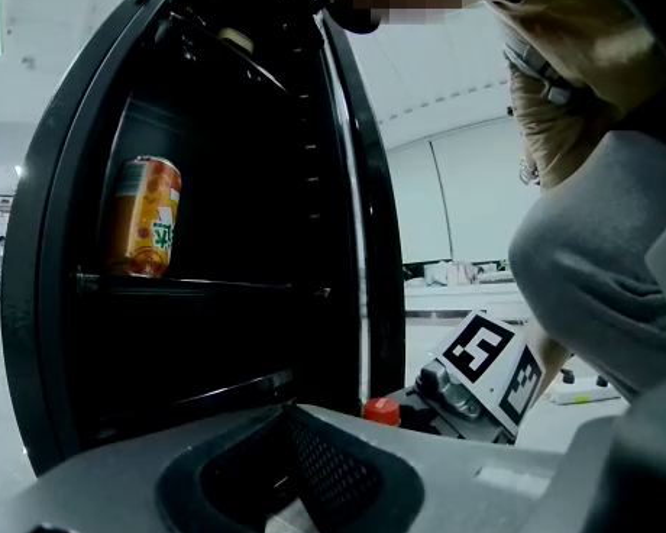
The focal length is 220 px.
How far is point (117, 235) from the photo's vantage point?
0.389 ft

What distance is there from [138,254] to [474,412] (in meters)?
0.299

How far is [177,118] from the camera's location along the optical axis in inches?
13.34

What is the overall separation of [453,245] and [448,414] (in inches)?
125.65

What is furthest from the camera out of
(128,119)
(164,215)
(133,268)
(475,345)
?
(128,119)

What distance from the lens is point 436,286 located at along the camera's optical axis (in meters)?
2.782

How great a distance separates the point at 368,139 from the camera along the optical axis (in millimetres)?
380

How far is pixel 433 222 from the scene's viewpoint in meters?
3.096

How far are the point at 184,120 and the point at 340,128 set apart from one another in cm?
32.0

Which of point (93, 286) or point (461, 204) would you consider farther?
point (461, 204)

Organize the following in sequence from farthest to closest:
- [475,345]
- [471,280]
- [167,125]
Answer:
[471,280] → [167,125] → [475,345]

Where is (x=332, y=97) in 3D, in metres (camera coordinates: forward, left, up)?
(0.374, -0.012, 0.322)

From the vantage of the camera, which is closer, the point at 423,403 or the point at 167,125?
the point at 423,403

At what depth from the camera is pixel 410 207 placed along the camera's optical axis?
3.292 m

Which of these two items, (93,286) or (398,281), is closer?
(93,286)

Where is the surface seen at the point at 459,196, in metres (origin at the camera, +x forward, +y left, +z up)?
(2.943, -1.780, 0.990)

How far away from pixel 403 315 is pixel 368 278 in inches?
3.22

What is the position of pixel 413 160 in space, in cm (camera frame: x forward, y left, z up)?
(328.6, -127.3, 164.0)

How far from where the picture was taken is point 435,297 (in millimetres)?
2758

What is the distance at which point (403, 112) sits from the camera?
304.7cm

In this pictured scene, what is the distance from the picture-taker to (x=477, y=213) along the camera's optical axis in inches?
111.00

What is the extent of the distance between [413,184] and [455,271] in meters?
1.444

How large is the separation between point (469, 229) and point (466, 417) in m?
3.269
